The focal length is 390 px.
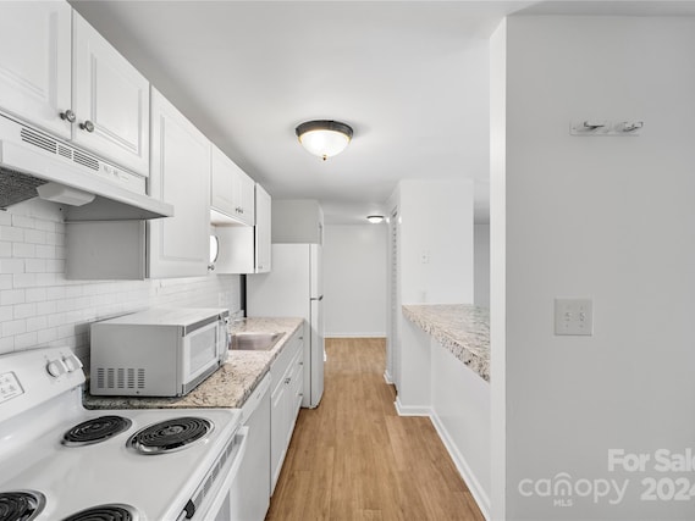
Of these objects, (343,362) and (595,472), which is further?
(343,362)

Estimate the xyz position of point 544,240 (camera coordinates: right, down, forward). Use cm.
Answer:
(65, -6, 130)

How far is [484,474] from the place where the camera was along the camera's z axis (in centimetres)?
232

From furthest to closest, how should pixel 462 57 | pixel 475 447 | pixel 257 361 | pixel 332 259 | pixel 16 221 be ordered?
pixel 332 259 > pixel 475 447 > pixel 257 361 > pixel 462 57 > pixel 16 221

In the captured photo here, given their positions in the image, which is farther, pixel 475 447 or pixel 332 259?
pixel 332 259

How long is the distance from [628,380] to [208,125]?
7.42ft

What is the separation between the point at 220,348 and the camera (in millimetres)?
1935

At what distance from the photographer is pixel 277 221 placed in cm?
464

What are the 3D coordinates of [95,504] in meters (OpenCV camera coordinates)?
(-0.58, 0.57, 0.90)

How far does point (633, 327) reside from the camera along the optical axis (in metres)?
1.30

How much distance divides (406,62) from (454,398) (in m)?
2.37

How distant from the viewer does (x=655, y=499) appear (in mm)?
1297

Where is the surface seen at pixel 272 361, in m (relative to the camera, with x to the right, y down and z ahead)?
(-0.43, 0.58, 2.21)

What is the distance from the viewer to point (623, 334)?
130cm

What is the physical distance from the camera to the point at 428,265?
12.5ft

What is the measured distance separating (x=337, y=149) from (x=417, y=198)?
1.74 m

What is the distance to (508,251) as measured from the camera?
4.26 feet

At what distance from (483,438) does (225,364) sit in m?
1.56

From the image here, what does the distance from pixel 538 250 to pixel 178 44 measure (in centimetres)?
146

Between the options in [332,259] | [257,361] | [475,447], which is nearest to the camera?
[257,361]

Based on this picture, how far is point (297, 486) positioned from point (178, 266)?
173cm

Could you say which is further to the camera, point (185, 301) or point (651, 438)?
point (185, 301)

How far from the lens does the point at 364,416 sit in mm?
3711
